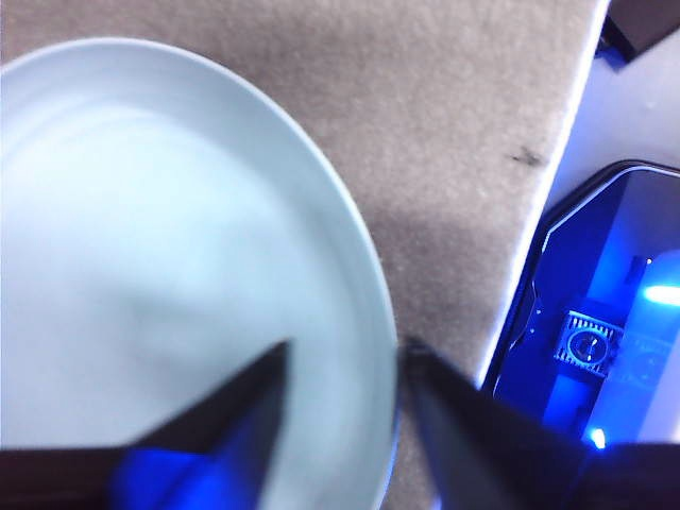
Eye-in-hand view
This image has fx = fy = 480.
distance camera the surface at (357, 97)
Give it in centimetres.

16.2 centimetres.

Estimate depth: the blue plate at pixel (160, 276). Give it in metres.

0.166 metres.

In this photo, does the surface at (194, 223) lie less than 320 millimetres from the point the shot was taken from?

Yep.

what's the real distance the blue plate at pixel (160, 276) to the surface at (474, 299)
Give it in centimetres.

10.5 centimetres.

